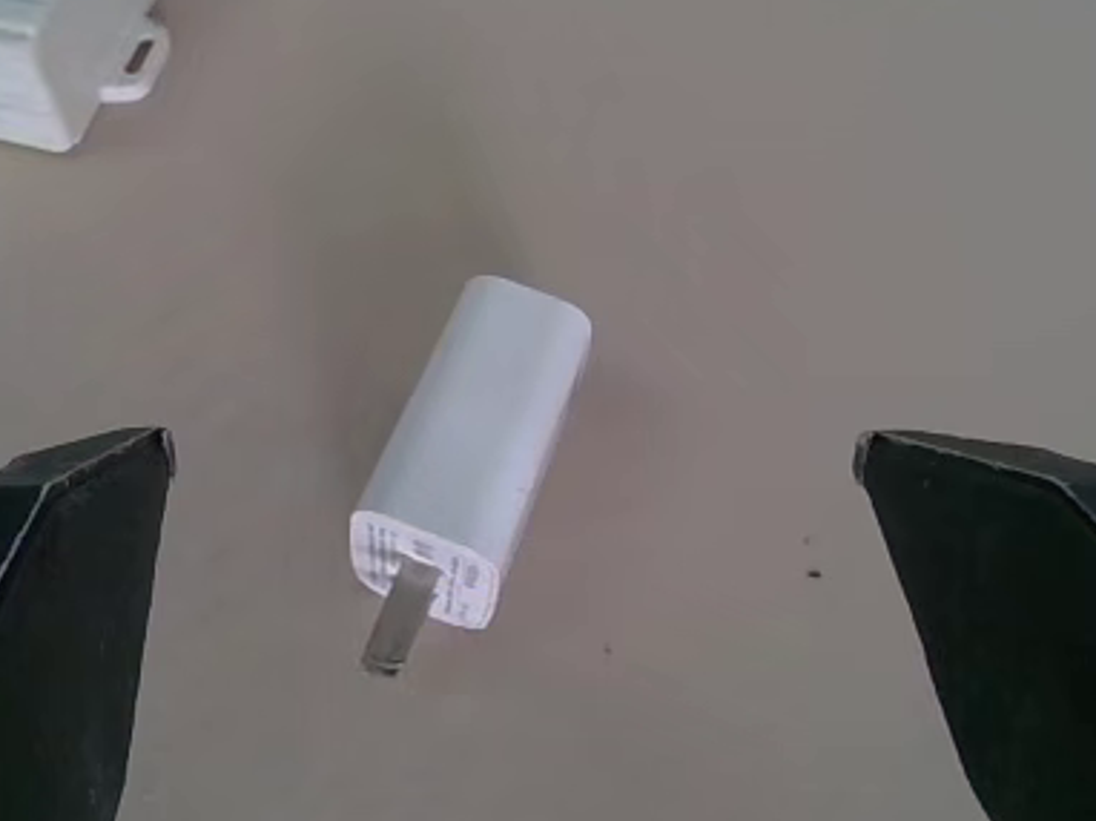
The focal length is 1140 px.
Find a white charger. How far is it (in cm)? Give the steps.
Position in the image: (446, 509)
Edge pixels: (383, 672), (525, 287)
Apparent size = sqrt((525 - 383)**2 + (672 - 287)**2) = 410 px
Real size ~ 6.9 cm
Depth = focal length * real size / apparent size = 1140 * 6.9 / 410 = 19.2 cm
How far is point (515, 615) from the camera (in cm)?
19.1
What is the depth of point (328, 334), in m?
0.218
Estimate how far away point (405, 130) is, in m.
0.243
